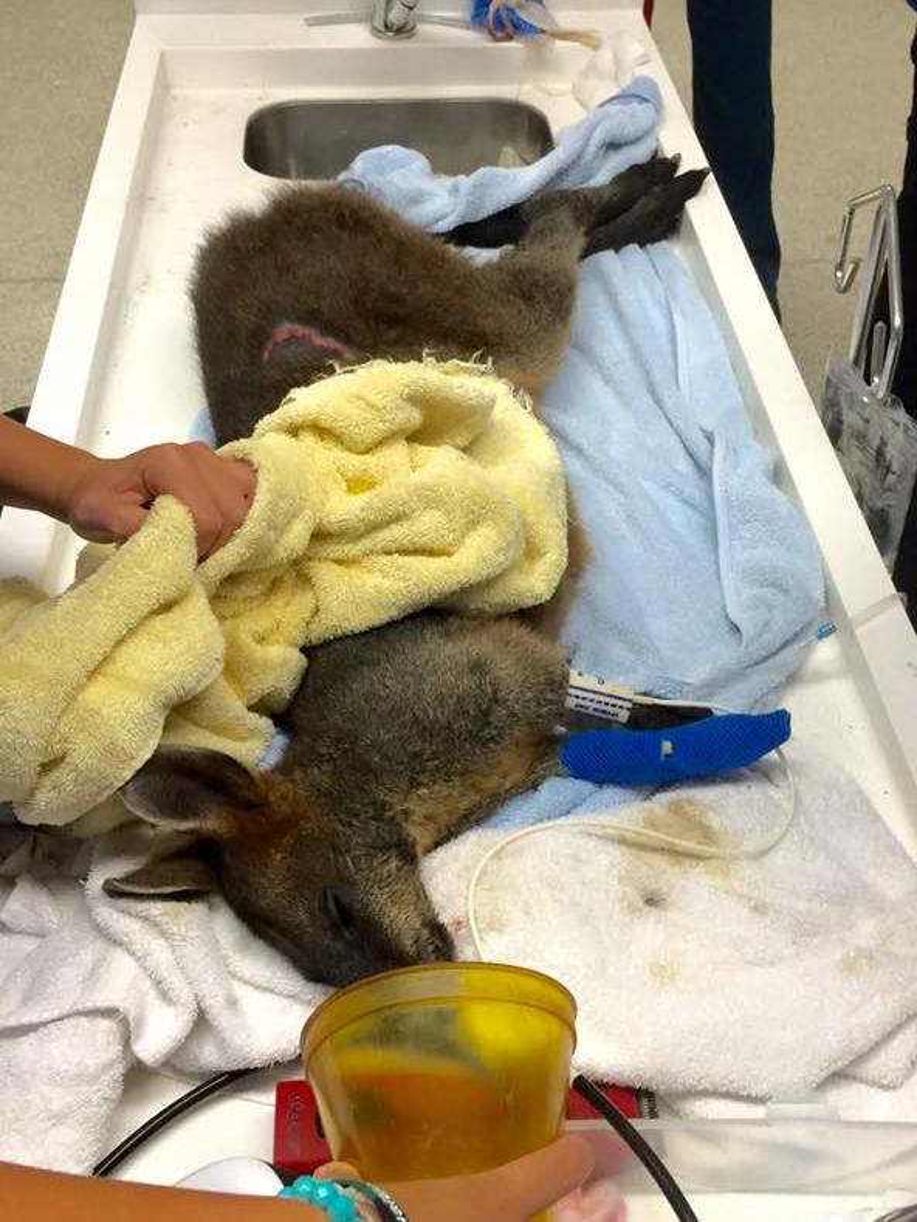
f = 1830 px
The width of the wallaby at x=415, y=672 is 0.27 m.
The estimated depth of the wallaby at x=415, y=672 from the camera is 1.21 m.
